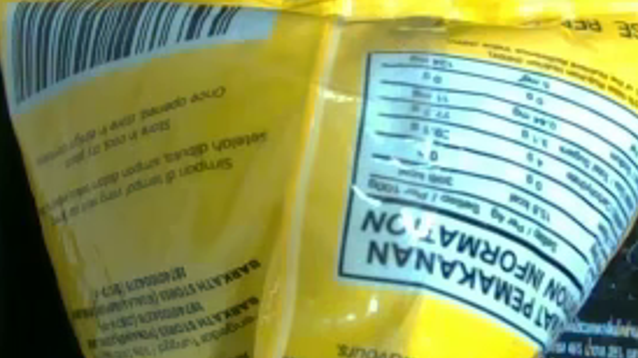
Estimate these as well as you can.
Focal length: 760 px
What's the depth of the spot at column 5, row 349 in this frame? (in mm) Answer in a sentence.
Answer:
From where the picture was taken, the spot at column 5, row 349 is about 109 mm away.
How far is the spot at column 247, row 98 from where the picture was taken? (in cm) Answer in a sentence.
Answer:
The depth of the spot at column 247, row 98 is 9.1 cm.
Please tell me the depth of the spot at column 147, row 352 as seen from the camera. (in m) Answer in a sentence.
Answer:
The spot at column 147, row 352 appears at a camera distance of 0.091 m.
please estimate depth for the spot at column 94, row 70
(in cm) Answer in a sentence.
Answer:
From the lens, the spot at column 94, row 70 is about 9.8 cm away.
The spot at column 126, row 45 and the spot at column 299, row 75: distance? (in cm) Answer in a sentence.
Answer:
The distance separating the spot at column 126, row 45 and the spot at column 299, row 75 is roughly 2.4 cm.
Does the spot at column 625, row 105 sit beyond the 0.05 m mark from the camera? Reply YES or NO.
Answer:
YES
